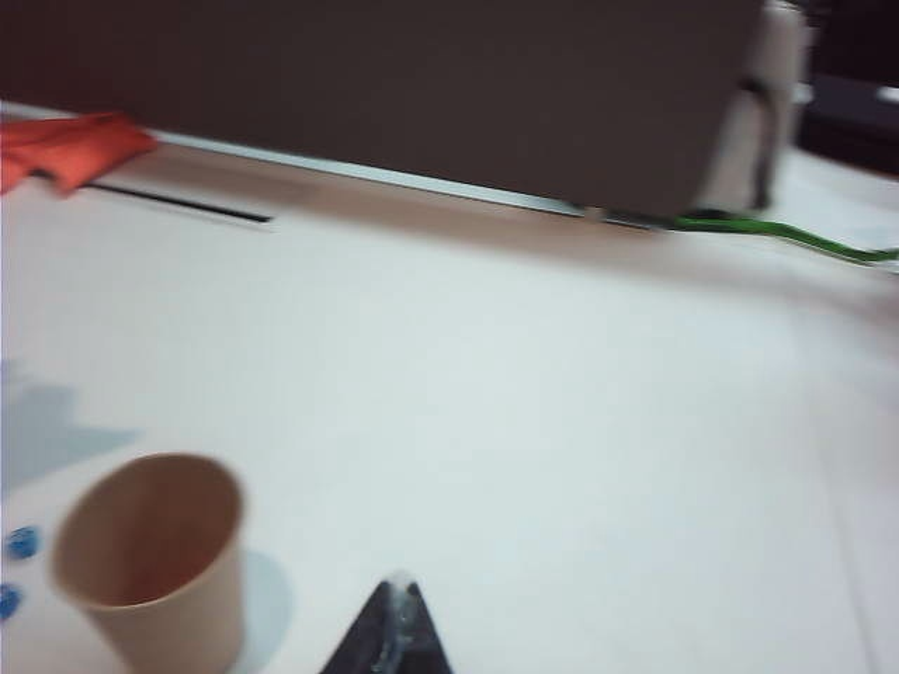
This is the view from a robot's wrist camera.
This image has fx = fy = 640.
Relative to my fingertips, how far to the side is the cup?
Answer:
5.7 inches to the left
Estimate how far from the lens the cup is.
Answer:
12.2 inches
